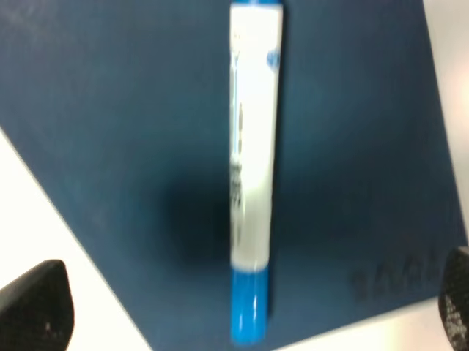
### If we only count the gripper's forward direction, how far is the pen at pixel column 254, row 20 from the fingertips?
5.2 cm in the pointing direction.

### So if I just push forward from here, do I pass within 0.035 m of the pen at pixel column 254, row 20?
no

